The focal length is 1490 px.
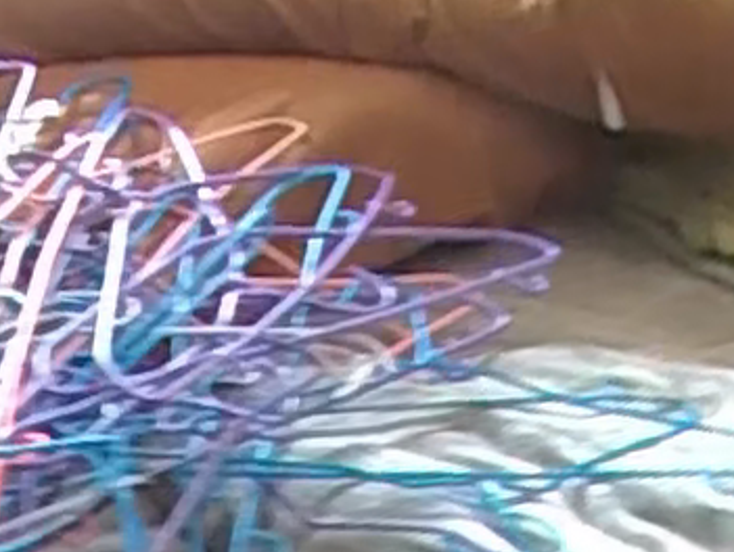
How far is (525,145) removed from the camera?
1.147 m

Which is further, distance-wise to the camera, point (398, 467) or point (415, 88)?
point (415, 88)

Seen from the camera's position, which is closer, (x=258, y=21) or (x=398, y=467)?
(x=398, y=467)

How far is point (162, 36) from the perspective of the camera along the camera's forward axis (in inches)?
49.39

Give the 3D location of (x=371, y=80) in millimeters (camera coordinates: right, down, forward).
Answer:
(3, -154, 1178)

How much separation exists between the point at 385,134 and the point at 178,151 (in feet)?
0.513

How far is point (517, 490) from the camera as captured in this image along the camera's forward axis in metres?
0.900

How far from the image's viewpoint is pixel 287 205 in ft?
3.525

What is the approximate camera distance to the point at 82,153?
103.0cm

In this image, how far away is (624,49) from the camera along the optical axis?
1.206 metres

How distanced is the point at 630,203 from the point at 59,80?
0.483m

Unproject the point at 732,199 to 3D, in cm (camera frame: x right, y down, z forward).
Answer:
(30.0, -6.3, 126.5)

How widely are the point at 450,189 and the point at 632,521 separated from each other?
0.351 meters

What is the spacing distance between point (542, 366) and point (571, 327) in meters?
0.077

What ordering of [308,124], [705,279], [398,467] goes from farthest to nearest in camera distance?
[705,279], [308,124], [398,467]

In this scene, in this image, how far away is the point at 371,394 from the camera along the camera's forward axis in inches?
37.92

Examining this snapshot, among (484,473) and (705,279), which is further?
(705,279)

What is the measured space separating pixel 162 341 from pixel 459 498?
0.655ft

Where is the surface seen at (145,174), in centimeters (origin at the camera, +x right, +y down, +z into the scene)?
(-16.1, -7.4, 107.2)

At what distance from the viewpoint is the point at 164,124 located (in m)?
1.117

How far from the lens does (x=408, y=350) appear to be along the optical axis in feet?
3.449

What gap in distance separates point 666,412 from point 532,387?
0.302 feet

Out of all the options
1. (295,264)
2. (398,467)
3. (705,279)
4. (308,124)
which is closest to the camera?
(398,467)
